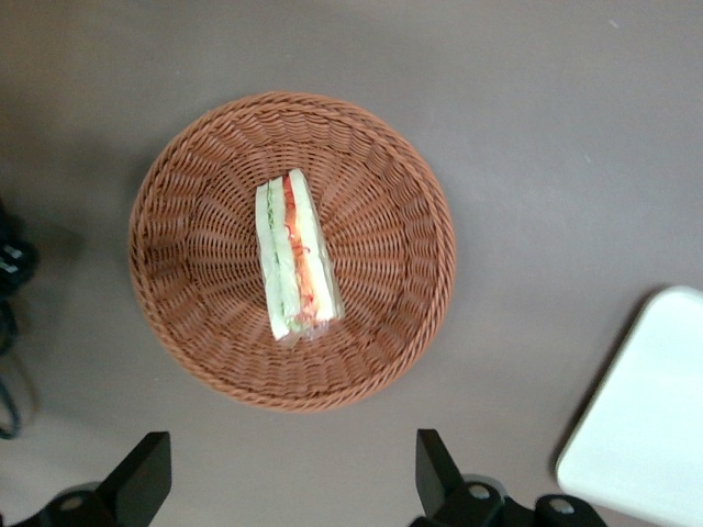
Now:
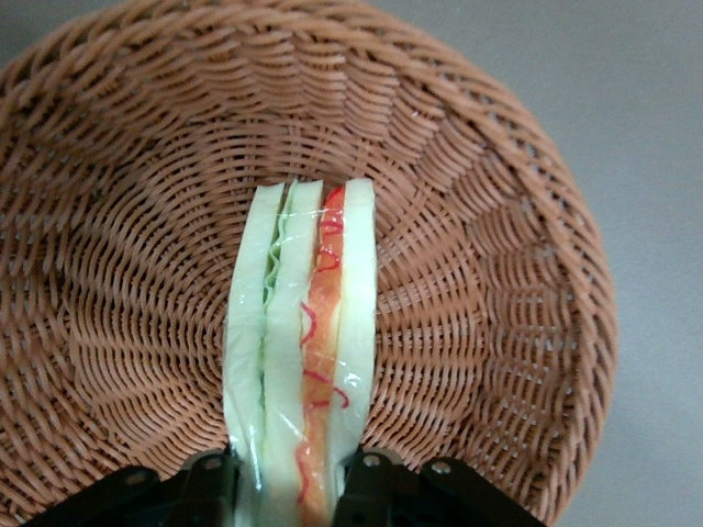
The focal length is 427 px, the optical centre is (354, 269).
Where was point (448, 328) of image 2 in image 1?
[378, 216]
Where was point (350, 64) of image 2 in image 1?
[281, 115]
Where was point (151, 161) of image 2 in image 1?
[210, 190]
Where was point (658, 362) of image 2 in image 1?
[496, 196]
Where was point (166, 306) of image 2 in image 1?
[241, 257]
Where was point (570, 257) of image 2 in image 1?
[402, 159]
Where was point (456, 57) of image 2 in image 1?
[321, 97]
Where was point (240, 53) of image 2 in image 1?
[235, 128]
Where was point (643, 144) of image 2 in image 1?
[438, 91]
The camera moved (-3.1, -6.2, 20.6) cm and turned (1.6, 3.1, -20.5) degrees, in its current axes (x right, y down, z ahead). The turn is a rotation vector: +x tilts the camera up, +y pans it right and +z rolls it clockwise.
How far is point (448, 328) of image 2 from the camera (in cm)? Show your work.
Match in image 1: (378, 216)
Lens distortion: small
With the camera's turn undone = (378, 216) rotated by (-1.6, -3.1, 20.5) degrees = (370, 236)
Shift in y = 236 − 328 = -92 px
Pixels from centre = 236 − 269 = -33 px
Depth = (focal length × move down − pixels from centre × move ahead) / shift = (427 × (-6.2) − (-33) × 20.6) / (-92) = (-2647.4 − (-679.8)) / (-92) = -1967.6 / (-92) = 21.4 cm
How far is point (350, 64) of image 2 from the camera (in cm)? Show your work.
Match in image 1: (281, 115)
Lens distortion: small
With the camera's turn undone = (281, 115) rotated by (-1.6, -3.1, 20.5) degrees = (315, 107)
Shift in y = 107 − 64 = 43 px
Pixels from centre = 107 − 269 = -162 px
Depth = (focal length × move down − pixels from centre × move ahead) / shift = (427 × (-6.2) − (-162) × 20.6) / 43 = (-2647.4 − (-3337.2)) / 43 = 689.8 / 43 = 16.0 cm
